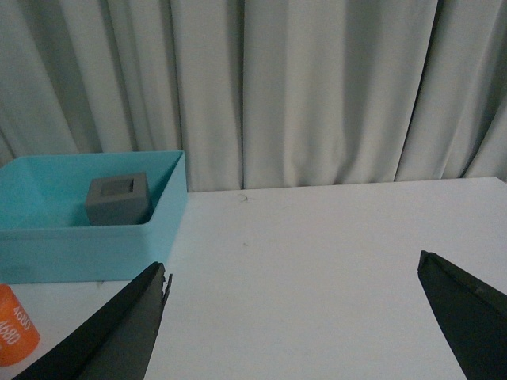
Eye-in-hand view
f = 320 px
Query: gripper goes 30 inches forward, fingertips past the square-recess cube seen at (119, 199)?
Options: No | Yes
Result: Yes
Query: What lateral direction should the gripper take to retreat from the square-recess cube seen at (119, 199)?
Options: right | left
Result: right
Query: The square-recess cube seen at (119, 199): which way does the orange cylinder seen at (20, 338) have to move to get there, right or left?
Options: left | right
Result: right
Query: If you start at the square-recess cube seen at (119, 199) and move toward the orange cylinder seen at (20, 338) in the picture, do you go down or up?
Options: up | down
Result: down
